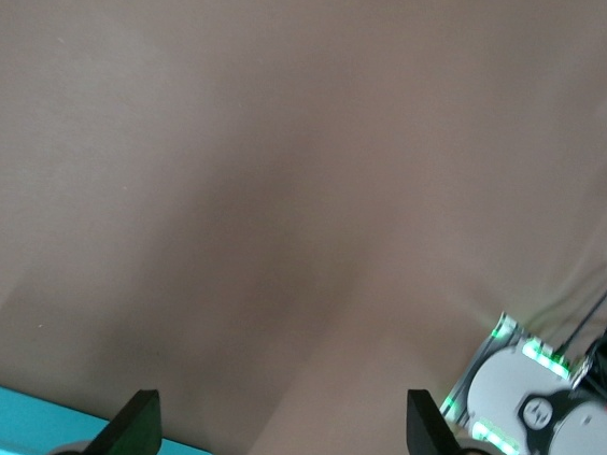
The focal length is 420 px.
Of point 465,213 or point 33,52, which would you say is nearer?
point 33,52

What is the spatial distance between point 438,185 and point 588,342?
0.482 meters

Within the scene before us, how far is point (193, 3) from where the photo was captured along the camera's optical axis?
42.6 cm

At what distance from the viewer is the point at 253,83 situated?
46.1 centimetres

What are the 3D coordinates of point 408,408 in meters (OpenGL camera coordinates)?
(0.037, -0.063, -0.143)

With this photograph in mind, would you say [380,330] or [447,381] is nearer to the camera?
[380,330]

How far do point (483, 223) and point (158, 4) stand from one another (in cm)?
50.3

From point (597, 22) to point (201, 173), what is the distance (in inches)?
24.65

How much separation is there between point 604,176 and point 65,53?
2.593 feet

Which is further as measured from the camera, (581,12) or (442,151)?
(581,12)

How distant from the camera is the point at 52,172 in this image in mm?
409

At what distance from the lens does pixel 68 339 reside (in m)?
0.441

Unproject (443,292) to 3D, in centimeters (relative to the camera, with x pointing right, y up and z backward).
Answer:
(20.9, -9.6, -61.2)

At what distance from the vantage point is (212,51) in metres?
0.440

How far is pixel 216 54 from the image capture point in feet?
1.452

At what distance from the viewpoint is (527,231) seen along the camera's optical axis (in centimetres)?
65.1

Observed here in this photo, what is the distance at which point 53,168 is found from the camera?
40.9 centimetres
